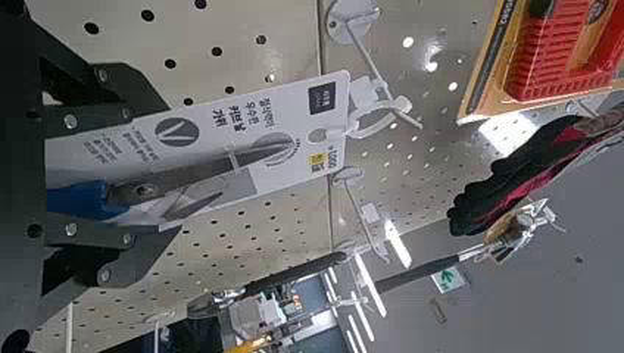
For this photo, is the tall white retail card near x=302, y=106 or pixel x=403, y=36 closer to the camera? Tell me briefly.
=> The closer one is the tall white retail card near x=302, y=106.
For this photo, is the blue scissors near x=192, y=175 or the cream perforated pegboard near x=197, y=71 closer to the camera? Tell me briefly.
=> The closer one is the blue scissors.
For this photo, is pixel x=249, y=55 or pixel x=106, y=21 closer to the camera? Tell me briefly.
=> The closer one is pixel x=106, y=21.
For this photo, is pixel x=267, y=30 or pixel x=514, y=178 closer to the camera? Tell me briefly.
=> The closer one is pixel x=267, y=30.
For this photo, is pixel x=415, y=203 or pixel x=290, y=59 closer to the camera? Tell me briefly.
=> The closer one is pixel x=290, y=59.
The tall white retail card near x=302, y=106 is how far from the cream perforated pegboard near x=197, y=71 (centimetres)? Roughly is fine. Tell me briefly.
=> Around 10 cm, point to point.
Now find how far pixel x=514, y=178 is from the blue scissors near x=192, y=175. (in centimetres) Roughly is fine. Tell me briefly.
=> roughly 31 cm
